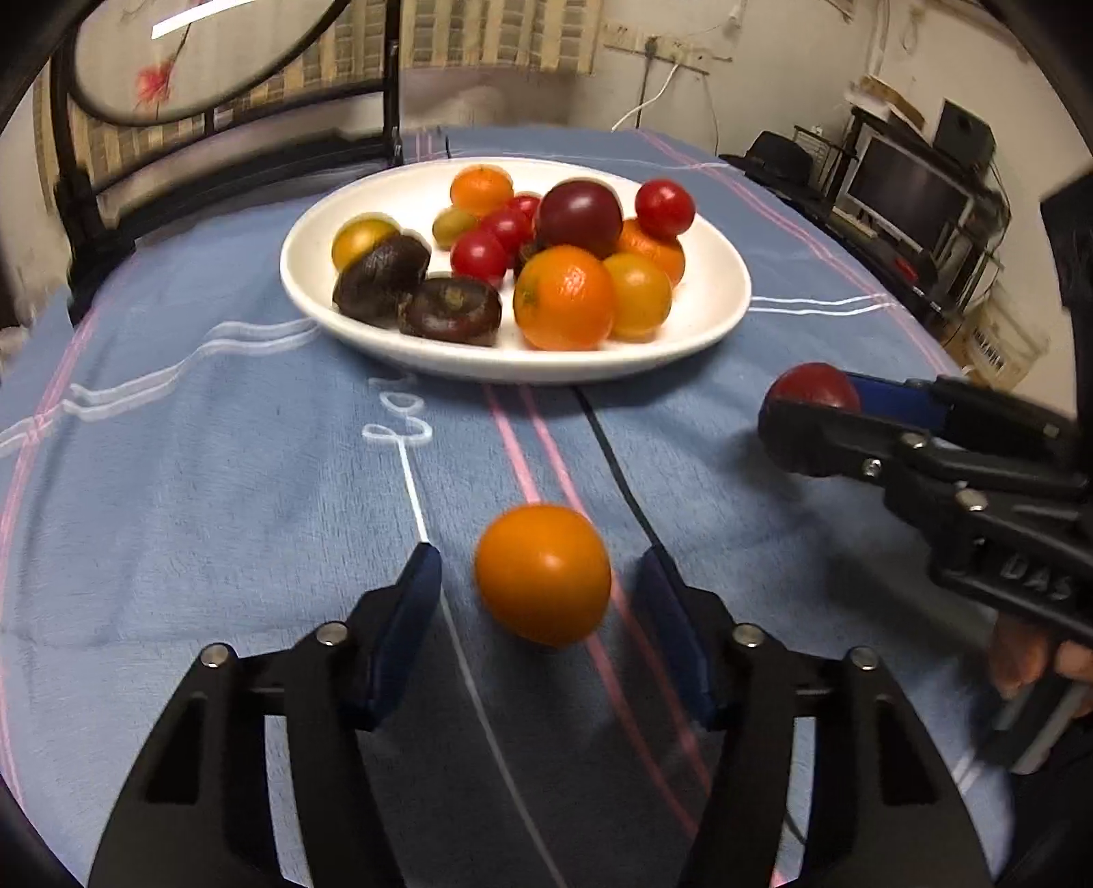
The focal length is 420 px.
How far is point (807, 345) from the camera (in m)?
0.22
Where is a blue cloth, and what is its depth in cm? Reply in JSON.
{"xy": [205, 479], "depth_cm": 12.3}
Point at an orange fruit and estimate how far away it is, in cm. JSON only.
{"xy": [544, 576], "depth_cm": 9.3}
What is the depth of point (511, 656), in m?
0.11
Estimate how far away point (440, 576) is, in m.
0.12
